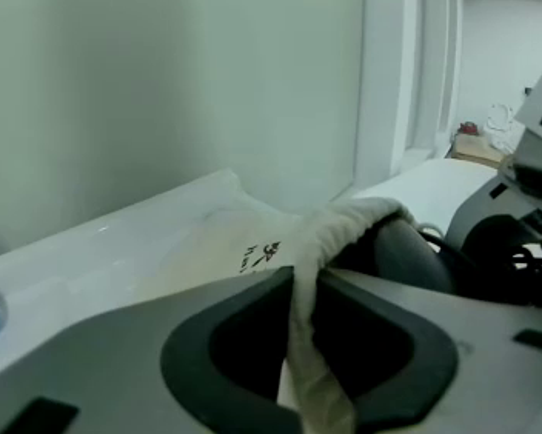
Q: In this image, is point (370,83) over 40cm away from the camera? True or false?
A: true
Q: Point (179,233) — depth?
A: It's 33.0cm away.
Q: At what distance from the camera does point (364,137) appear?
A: 100.5cm from the camera.
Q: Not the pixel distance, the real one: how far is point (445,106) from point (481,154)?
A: It comes to 69.4cm.
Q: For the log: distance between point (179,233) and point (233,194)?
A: Straight line: 10.3cm.
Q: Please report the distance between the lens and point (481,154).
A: 126.6cm from the camera.
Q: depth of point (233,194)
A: Maybe 38.0cm.
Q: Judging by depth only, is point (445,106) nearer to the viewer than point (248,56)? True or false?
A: false
